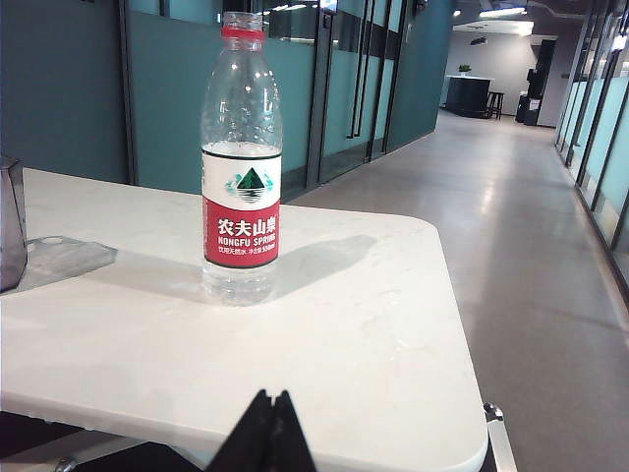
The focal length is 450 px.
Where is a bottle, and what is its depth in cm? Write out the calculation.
Location: (241, 118)
Edge pixels: (201, 158), (280, 158)
Apparent size = 280 - 201 = 79 px
Real size: about 6.1 cm
Depth = focal length * real size / apparent size = 450 * 6.1 / 79 = 34.7 cm
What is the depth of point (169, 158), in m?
2.446
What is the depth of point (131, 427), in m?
0.255
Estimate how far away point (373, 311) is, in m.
0.393
